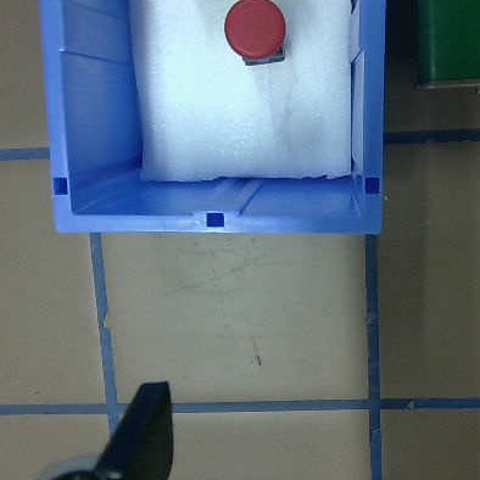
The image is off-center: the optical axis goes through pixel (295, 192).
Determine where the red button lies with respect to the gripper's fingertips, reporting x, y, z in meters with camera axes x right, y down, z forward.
(-0.037, -0.160, 0.194)

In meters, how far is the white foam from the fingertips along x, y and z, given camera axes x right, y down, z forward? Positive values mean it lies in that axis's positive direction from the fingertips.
(-0.070, -0.116, 0.279)

